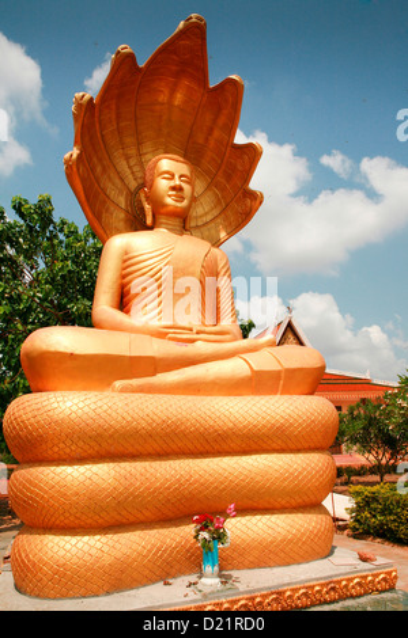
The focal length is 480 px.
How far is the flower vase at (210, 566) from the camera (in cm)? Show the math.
Opposite edges: (212, 541), (212, 587)
Physical size ≈ 36.7 cm
Size in the image = 587 - 541 = 46 px
Distance from the camera = focal length * physical size / size in the image = 480 * 36.7 / 46 = 383.0 cm
